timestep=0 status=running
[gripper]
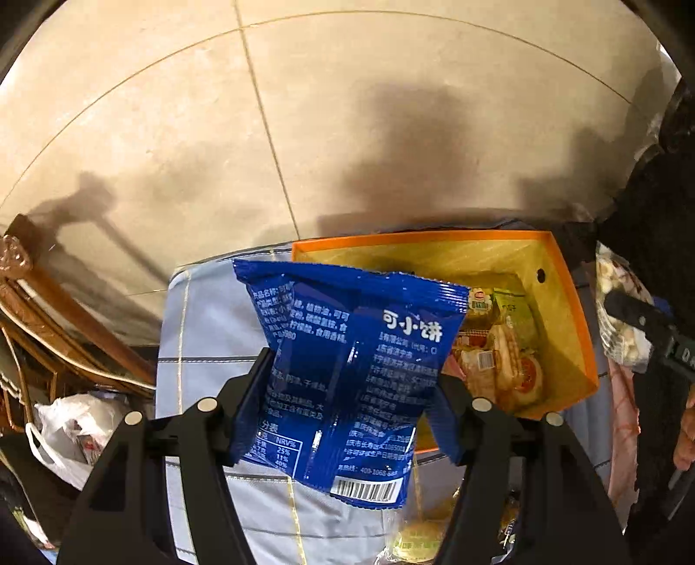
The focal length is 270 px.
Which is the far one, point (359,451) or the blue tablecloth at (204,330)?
the blue tablecloth at (204,330)
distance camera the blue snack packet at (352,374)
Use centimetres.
8.7 centimeters
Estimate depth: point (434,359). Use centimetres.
8.6 centimeters
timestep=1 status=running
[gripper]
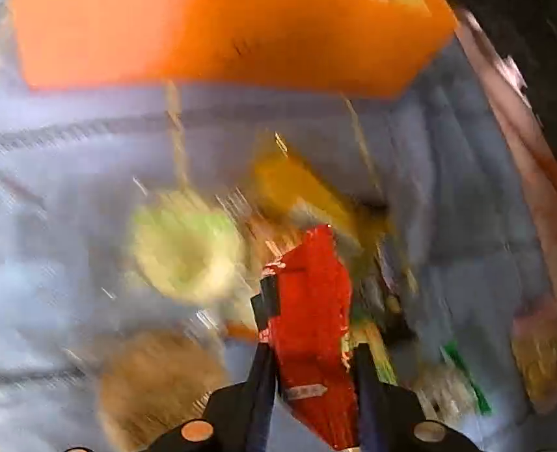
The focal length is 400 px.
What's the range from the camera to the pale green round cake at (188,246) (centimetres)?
22.3 centimeters
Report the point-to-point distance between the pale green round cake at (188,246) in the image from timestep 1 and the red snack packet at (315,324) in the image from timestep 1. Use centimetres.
12.9 centimeters
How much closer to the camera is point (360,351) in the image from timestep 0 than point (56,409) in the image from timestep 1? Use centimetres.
9.9 centimeters
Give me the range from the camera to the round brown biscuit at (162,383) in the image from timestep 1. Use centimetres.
19.7 centimeters
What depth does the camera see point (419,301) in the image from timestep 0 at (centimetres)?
8.5 centimeters
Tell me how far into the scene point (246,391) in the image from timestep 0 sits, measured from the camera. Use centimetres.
7.9 centimeters
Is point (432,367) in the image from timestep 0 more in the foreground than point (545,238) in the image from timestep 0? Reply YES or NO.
YES
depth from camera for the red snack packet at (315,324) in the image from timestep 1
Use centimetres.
11.0 centimeters
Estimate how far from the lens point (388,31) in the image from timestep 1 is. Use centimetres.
28.4 centimeters
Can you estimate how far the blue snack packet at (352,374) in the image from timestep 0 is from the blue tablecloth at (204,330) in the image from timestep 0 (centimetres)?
33.8 centimeters
